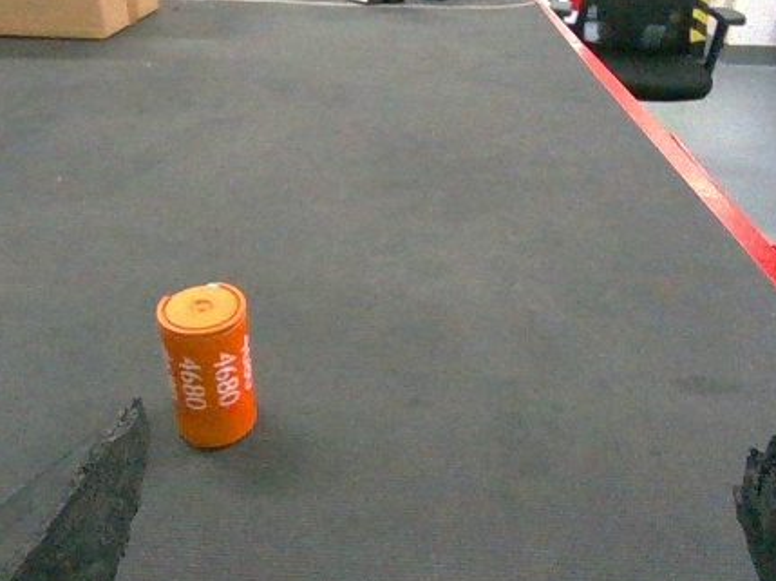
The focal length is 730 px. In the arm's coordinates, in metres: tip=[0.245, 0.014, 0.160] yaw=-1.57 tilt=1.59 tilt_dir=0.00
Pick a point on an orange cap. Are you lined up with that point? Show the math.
Orange cap: pixel (208, 366)
Spot straight below the gripper: below the picture
Error right in the picture ~ -0.087 m
Error up in the picture ~ 0.218 m
Picture right, in the arm's axes = (cos(yaw), sin(yaw)) = (cos(-1.57), sin(-1.57)) = (0.001, -1.000)
Picture up, in the arm's axes = (-sin(yaw), cos(yaw)) = (1.000, 0.001)
Move = error right * picture right + error up * picture up = -0.087 * (0.001, -1.000) + 0.218 * (1.000, 0.001) = (0.218, 0.087) m
Target = tip + move = (0.245, 0.014) + (0.218, 0.087) = (0.463, 0.101) m
Distance to move = sqrt(0.218**2 + 0.087**2) = 0.235 m
Lined up (within 0.02 m)? 0.235 >= 0.02, so no
